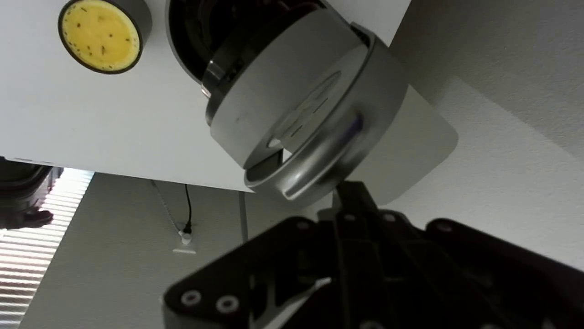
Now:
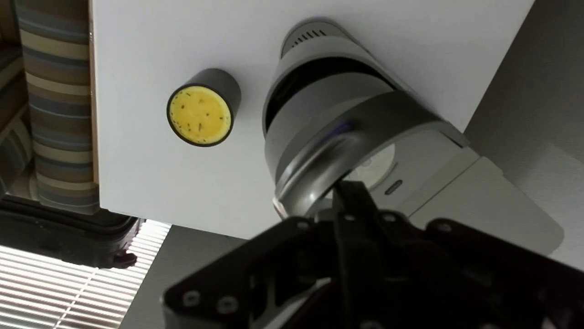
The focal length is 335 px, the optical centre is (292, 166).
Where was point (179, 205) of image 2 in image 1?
[92, 148]
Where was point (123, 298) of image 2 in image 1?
[38, 258]
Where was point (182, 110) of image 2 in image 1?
[78, 29]
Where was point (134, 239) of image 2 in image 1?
[47, 196]
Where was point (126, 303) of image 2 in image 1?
[42, 264]
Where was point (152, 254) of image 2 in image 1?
[71, 210]
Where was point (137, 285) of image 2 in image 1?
[54, 243]
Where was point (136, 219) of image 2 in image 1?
[48, 170]
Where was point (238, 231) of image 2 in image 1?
[163, 173]
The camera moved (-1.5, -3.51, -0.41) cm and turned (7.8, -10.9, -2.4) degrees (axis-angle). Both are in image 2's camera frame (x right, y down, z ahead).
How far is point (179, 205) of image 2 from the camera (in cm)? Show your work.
Match in image 1: (92, 148)
Lens distortion: small
With the camera's turn undone = (92, 148) rotated by (-7.8, 10.9, 2.4) degrees = (170, 187)
Parallax in y = 187 − 205 = -18 px
Pixels from centre = 187 − 166 = 21 px
Depth = (focal length × move down − pixels from centre × move ahead) / parallax = (335 × (-3.51) − 21 × (-0.41)) / (-18) = (-1175.85 − (-8.61)) / (-18) = -1167.24 / (-18) = 64.8 cm
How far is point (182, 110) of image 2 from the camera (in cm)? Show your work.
Match in image 1: (78, 29)
Lens distortion: small
With the camera's turn undone = (78, 29) rotated by (-7.8, 10.9, 2.4) degrees = (170, 83)
Parallax in y = 83 − 110 = -27 px
Pixels from centre = 83 − 166 = -83 px
Depth = (focal length × move down − pixels from centre × move ahead) / parallax = (335 × (-3.51) − (-83) × (-0.41)) / (-27) = (-1175.85 − 34.03) / (-27) = -1209.88 / (-27) = 44.8 cm
